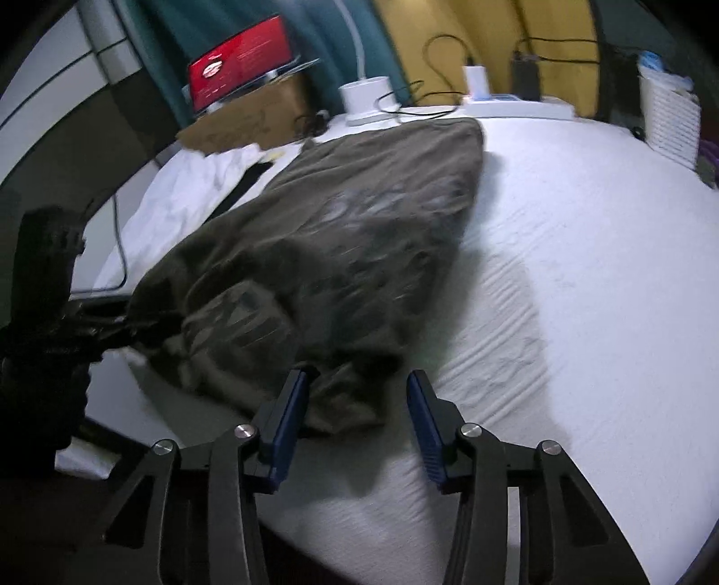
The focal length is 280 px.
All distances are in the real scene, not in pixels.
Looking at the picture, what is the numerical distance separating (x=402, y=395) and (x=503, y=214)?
0.147 m

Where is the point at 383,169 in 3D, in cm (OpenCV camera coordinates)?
(2.3, -11.9, 21.7)

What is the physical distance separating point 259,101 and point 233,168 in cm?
16.3

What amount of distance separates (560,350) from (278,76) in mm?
555

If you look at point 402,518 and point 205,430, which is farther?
point 205,430

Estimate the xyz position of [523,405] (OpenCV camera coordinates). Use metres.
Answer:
(0.073, 0.043, 0.100)

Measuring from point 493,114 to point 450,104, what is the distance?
0.118m

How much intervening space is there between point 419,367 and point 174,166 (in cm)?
53.3

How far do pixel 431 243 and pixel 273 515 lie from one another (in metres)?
0.158

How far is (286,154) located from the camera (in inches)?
15.83

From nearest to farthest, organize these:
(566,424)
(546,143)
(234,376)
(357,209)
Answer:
(566,424) < (234,376) < (357,209) < (546,143)

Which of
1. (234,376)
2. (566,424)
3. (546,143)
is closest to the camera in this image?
(566,424)

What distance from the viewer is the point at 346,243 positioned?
0.431 feet

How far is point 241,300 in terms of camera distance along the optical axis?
135 millimetres

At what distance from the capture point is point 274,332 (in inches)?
4.85

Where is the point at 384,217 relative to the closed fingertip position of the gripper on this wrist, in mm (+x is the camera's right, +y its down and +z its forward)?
(14, -84, 12)

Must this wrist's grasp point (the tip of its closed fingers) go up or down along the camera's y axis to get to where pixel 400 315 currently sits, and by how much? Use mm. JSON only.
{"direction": "up", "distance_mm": 33}

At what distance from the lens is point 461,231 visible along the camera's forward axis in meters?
0.153

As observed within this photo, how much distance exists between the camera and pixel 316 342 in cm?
11.5

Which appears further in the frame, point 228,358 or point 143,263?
point 143,263

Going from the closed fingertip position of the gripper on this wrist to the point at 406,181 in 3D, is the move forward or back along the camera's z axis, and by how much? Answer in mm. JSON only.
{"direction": "forward", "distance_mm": 58}

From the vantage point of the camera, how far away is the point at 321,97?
18.00 inches

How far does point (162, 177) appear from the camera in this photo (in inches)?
14.82

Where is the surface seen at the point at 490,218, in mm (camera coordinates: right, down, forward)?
(95, -64, 174)

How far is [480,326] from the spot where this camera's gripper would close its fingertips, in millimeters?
67

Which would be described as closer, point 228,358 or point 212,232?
point 228,358

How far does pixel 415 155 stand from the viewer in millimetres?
209
